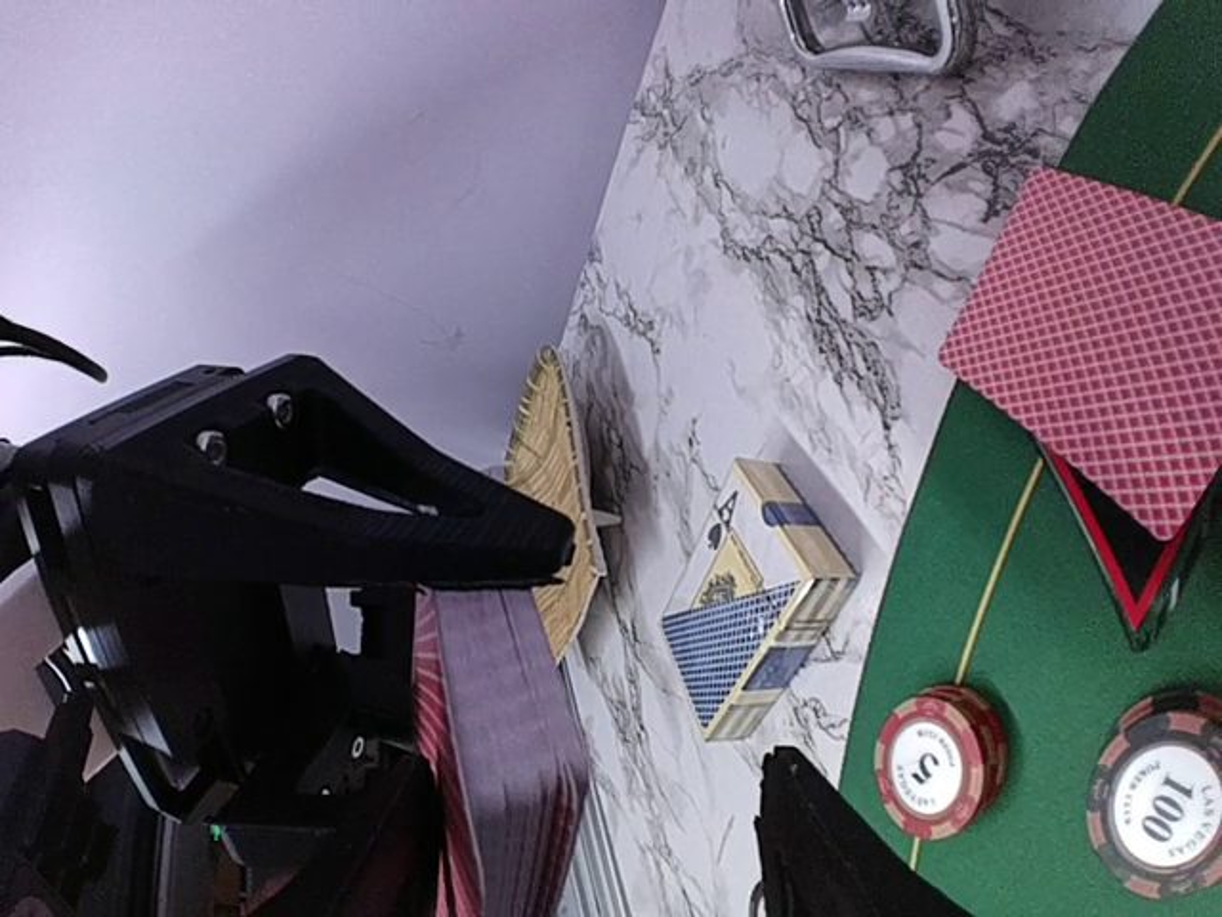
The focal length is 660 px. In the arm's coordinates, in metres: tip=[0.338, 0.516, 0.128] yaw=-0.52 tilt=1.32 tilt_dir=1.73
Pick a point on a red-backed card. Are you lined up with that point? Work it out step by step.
Red-backed card: at (1089, 329)
Going straight down, the gripper lands at: (1011, 722)
Gap right in the image ≈ 0.050 m
Gap up in the image ≈ 0.082 m
Image right, in the arm's axes = (cos(yaw), sin(yaw)) = (cos(-0.52), sin(-0.52)) = (0.868, -0.497)
Image up, in the arm's axes = (-sin(yaw), cos(yaw)) = (0.497, 0.868)
Move = gap right * image right + gap up * image up = 0.050 * (0.868, -0.497) + 0.082 * (0.497, 0.868) = (0.084, 0.046) m
New position = tip + move = (0.338, 0.516) + (0.084, 0.046) = (0.422, 0.562) m
Length of the move = sqrt(0.084^2 + 0.046^2) = 0.096 m
Lined up (within 0.02 m)? 0.096 >= 0.02, so no
